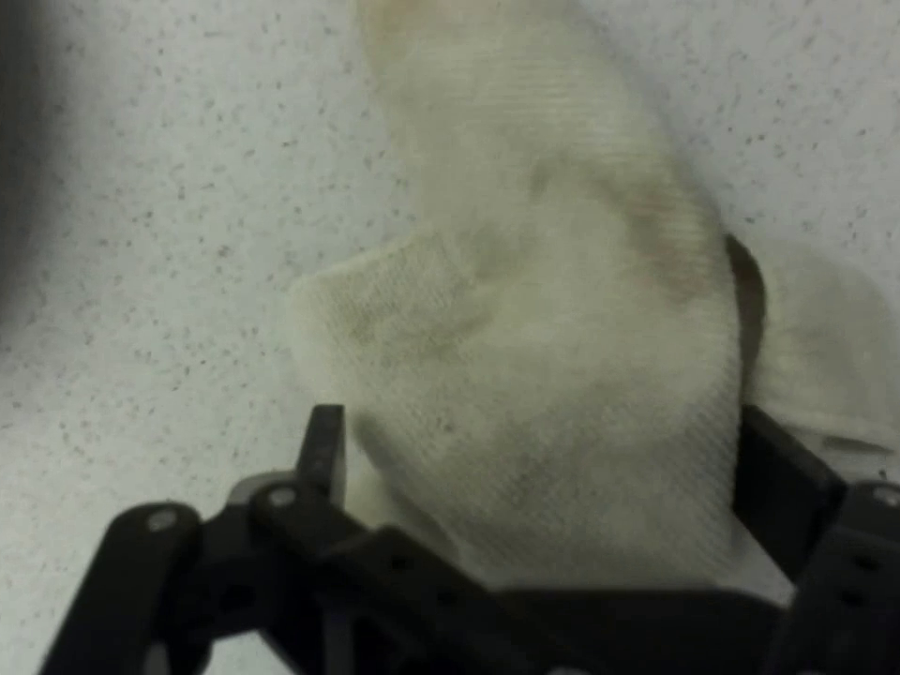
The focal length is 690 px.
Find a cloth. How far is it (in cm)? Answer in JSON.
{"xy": [541, 355], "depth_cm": 17.0}
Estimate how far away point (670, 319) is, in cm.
16.4
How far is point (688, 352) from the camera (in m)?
0.160
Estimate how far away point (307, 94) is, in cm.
19.5
